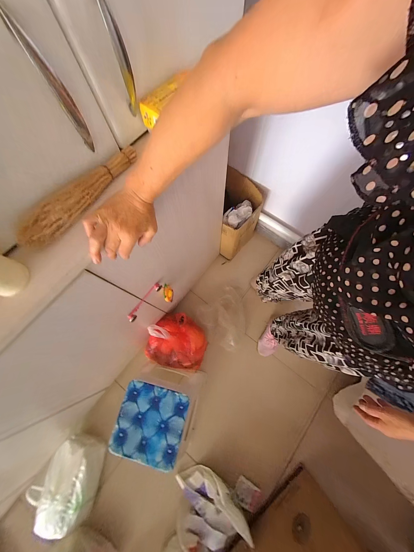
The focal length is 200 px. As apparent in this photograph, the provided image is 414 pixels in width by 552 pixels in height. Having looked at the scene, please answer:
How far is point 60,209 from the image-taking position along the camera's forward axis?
308mm

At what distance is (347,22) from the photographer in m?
0.118

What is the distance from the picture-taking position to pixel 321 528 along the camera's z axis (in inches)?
29.05

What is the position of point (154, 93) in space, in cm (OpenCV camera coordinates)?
(-9.0, -31.5, 34.0)

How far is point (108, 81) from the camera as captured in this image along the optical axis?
0.296 m

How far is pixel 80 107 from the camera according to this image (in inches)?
11.66

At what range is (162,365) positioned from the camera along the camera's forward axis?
92.2 centimetres

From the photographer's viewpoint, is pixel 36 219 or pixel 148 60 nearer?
pixel 36 219

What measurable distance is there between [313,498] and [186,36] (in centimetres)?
154.9

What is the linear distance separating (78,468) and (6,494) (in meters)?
0.238

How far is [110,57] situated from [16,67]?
0.120 meters

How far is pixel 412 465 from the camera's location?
518 mm

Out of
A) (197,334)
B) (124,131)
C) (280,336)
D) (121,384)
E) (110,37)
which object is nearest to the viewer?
(110,37)

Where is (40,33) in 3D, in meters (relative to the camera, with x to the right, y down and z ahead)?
(-0.194, -0.282, 0.230)

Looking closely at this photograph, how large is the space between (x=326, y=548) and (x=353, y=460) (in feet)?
2.507

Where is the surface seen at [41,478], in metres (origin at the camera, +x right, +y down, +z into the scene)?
(-0.716, 0.872, 0.853)

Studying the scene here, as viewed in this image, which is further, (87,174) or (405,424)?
(405,424)

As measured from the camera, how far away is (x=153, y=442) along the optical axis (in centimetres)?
67.3

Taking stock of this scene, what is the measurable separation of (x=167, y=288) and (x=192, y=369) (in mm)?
478

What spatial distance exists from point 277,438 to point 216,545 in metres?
0.497

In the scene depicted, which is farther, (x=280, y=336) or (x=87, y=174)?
(x=280, y=336)

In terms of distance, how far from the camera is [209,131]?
0.694 feet

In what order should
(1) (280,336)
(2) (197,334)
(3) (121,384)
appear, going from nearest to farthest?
(1) (280,336) < (2) (197,334) < (3) (121,384)
